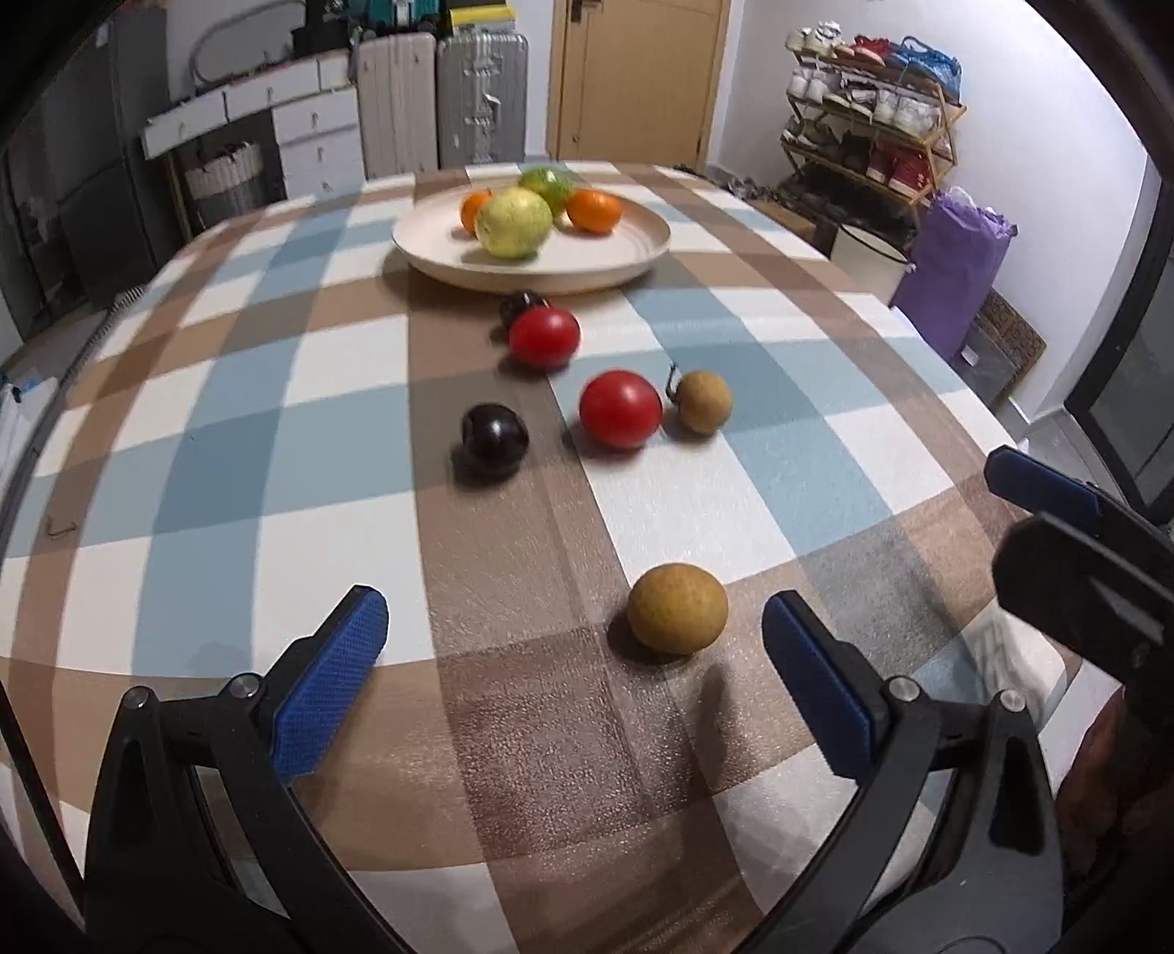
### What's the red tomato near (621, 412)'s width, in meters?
around 0.036 m

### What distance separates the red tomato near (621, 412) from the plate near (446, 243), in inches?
around 10.5 in

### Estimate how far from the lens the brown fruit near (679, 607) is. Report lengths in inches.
around 5.4 in

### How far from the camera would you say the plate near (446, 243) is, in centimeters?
around 35.2 cm

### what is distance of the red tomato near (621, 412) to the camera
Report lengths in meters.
around 0.195 m

